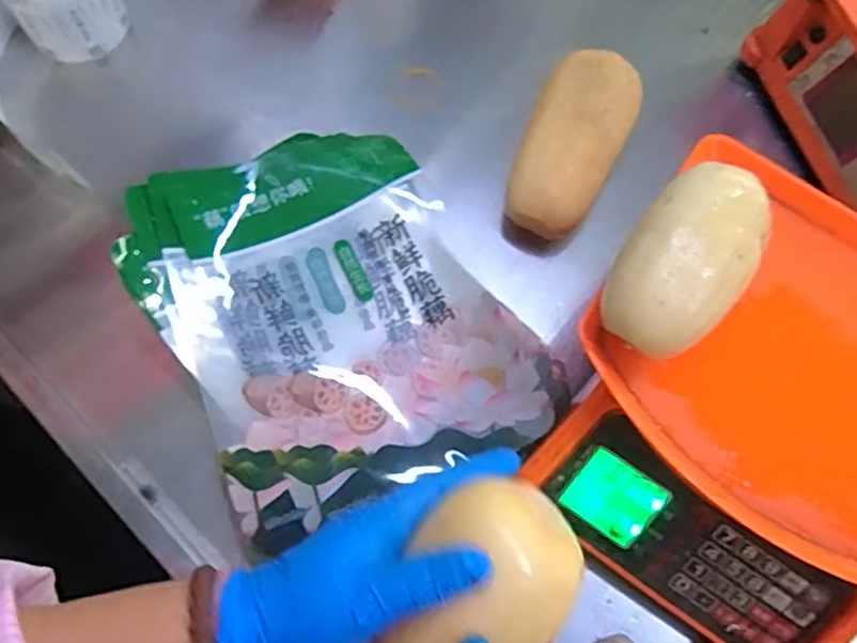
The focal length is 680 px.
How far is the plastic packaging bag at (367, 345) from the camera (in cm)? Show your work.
Endpoints: (259, 154), (413, 481)
Actual size ≈ 27.2 cm
Apparent size = √((413 - 259)² + (481 - 154)²) = 361 px
Distance from the camera = focal length × actual size / apparent size = 680 × 27.2 / 361 = 51.2 cm
